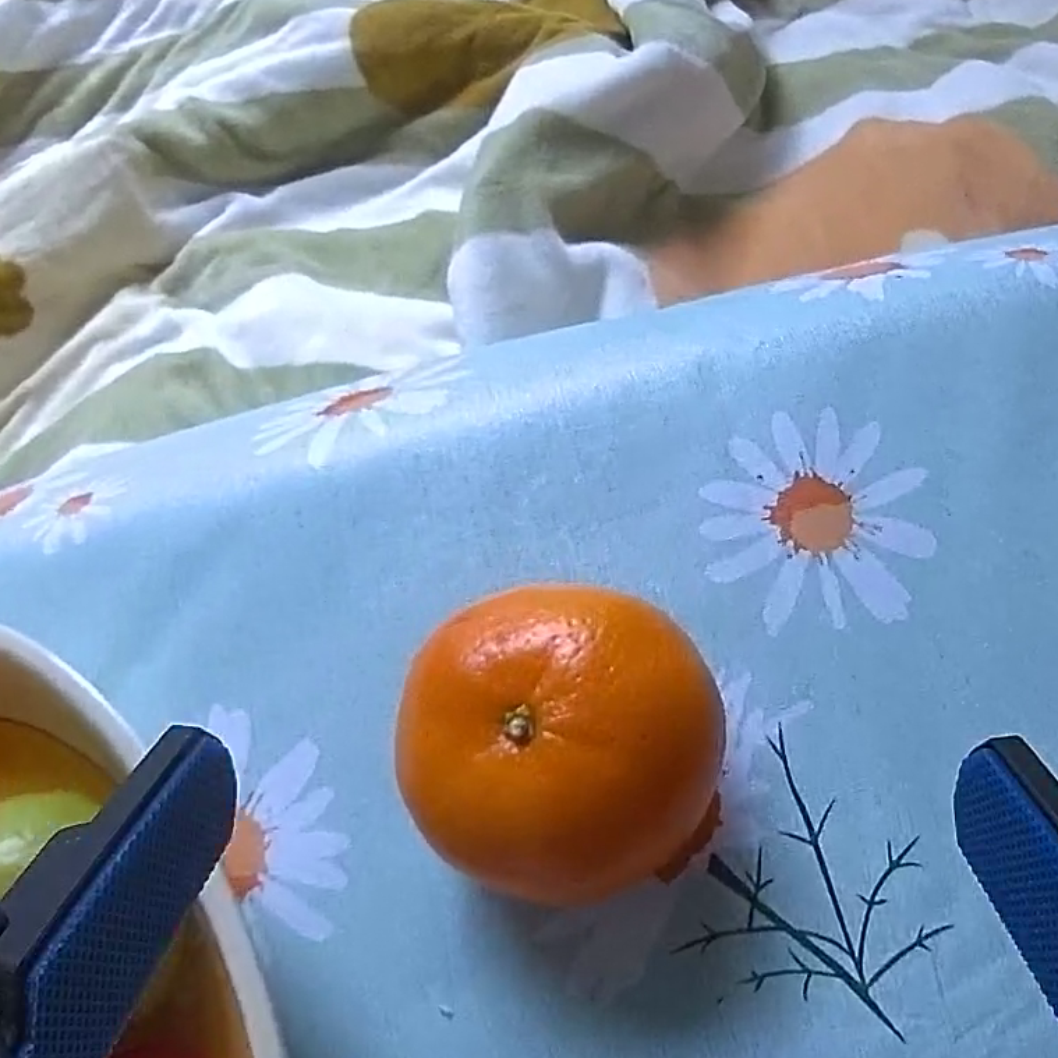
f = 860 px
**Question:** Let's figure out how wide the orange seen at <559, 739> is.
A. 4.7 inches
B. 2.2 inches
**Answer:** B.

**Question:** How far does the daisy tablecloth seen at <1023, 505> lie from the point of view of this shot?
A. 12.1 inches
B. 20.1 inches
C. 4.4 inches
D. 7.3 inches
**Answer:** D.

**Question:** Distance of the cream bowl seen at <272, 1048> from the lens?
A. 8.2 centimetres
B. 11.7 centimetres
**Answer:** B.

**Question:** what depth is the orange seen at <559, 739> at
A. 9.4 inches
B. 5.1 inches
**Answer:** B.

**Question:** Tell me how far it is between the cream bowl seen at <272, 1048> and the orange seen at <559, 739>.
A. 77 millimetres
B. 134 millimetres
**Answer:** A.

